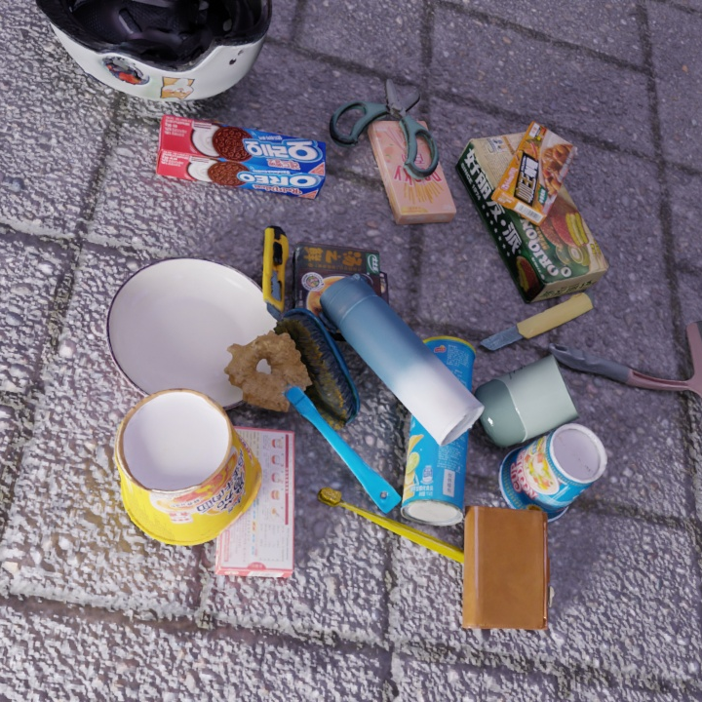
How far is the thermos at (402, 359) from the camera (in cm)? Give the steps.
Edge pixels: (332, 283), (466, 431)
Real size across the line of sight ≈ 22.0 cm
Size in the image = √((466 - 332)² + (431 - 283)²) = 200 px
Focal length ≈ 890 px
Depth = focal length × real size / size in the image = 890 × 22.0 / 200 = 97.9 cm
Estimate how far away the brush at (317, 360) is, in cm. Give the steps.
Edge pixels: (291, 309), (348, 422)
Real size across the line of sight ≈ 14.3 cm
Size in the image = √((348 - 291)² + (422 - 309)²) = 127 px
Depth = focal length × real size / size in the image = 890 × 14.3 / 127 = 100.2 cm
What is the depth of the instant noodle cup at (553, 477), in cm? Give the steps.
Edge pixels: (511, 508), (590, 429)
Real size across the line of sight ≈ 12.9 cm
Size in the image = √((590 - 511)² + (508 - 429)²) = 112 px
Depth = focal length × real size / size in the image = 890 × 12.9 / 112 = 102.5 cm
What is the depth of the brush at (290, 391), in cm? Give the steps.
Edge pixels: (261, 335), (384, 513)
Real size across the line of sight ≈ 23.4 cm
Size in the image = √((384 - 261)² + (513 - 335)²) = 216 px
Depth = focal length × real size / size in the image = 890 × 23.4 / 216 = 96.4 cm
